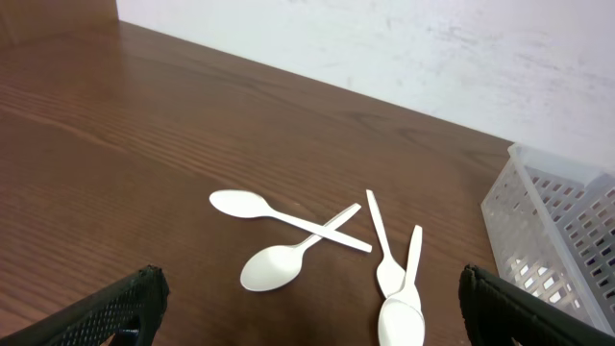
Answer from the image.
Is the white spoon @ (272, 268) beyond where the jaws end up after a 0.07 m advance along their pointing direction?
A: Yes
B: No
A: Yes
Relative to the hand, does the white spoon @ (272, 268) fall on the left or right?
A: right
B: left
B: left
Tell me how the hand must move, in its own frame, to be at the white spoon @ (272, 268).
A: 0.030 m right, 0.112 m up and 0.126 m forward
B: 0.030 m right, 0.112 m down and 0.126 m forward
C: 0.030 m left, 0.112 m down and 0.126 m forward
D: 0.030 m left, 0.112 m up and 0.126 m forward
C: 0.030 m left, 0.112 m down and 0.126 m forward
